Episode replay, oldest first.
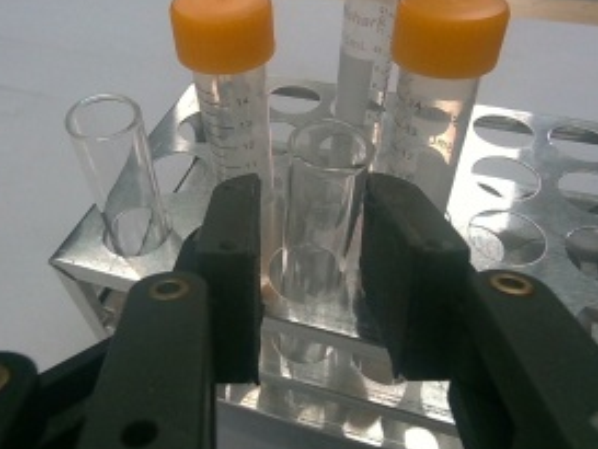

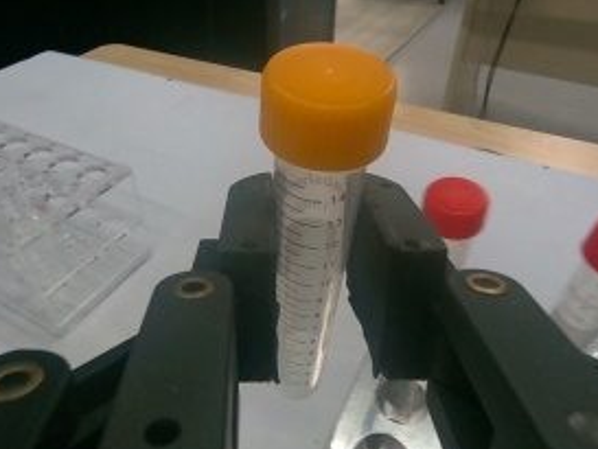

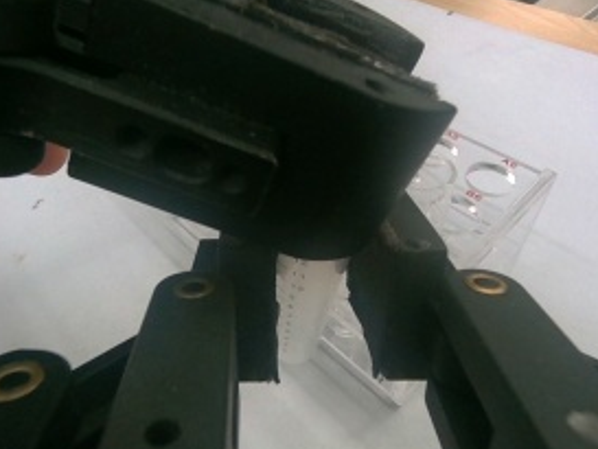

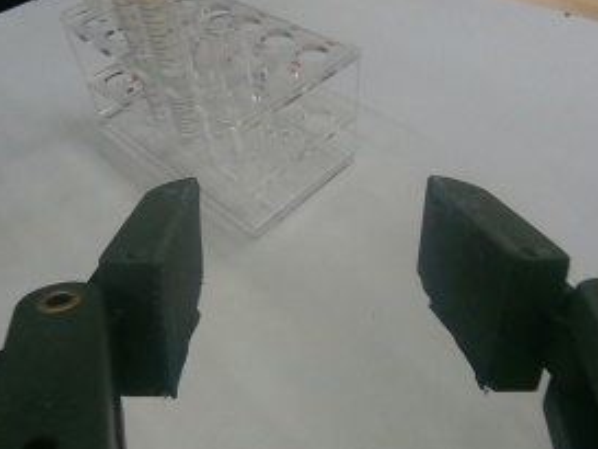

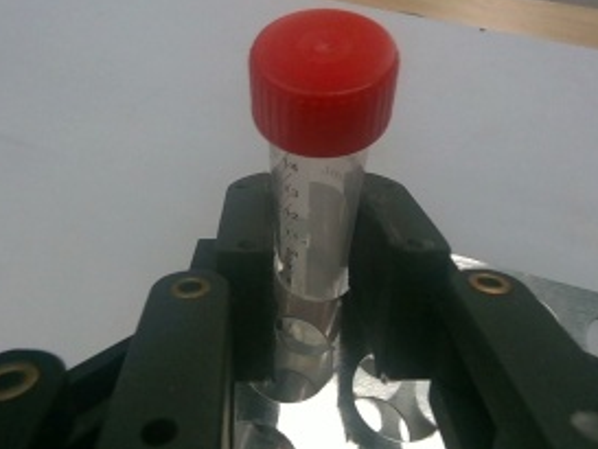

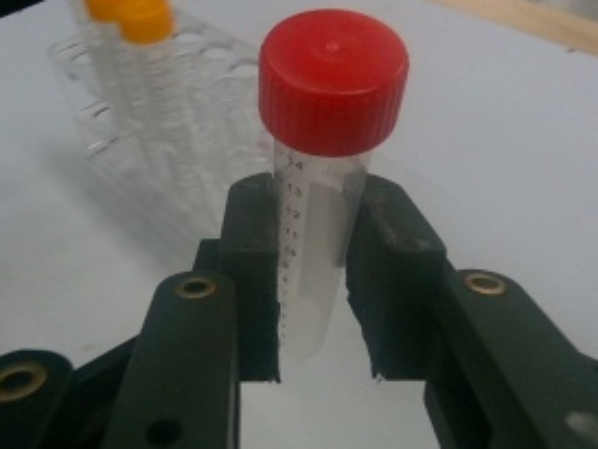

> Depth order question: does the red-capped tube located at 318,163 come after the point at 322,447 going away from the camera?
No.
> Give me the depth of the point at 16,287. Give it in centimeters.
23.6 cm.
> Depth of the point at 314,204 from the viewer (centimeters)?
7.9 cm.
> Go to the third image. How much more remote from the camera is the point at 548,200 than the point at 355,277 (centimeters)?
15.2 cm.
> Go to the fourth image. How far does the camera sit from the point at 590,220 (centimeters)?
24.8 cm.
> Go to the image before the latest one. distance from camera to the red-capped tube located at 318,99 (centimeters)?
5.6 cm.
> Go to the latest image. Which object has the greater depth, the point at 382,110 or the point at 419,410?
The point at 419,410.
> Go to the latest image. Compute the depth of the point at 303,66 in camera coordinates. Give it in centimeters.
6.1 cm.
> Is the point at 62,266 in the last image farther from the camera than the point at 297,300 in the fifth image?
Yes.
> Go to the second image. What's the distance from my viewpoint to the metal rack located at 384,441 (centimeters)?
15.6 cm.
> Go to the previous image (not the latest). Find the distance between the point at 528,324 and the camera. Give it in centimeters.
6.5 cm.
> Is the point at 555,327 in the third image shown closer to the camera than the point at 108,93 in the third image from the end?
Yes.
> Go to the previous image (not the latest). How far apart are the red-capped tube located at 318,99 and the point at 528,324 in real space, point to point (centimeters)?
4.1 cm.
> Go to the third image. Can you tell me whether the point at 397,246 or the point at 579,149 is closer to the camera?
The point at 397,246.
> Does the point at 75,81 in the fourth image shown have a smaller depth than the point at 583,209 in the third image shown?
No.
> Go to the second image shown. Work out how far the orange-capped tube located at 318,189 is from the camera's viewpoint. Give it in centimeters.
7.8 cm.
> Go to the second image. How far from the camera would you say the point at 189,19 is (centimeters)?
141.5 cm.
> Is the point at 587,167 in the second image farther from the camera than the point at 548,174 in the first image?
Yes.
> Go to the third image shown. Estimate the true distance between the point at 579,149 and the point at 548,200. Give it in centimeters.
5.2 cm.
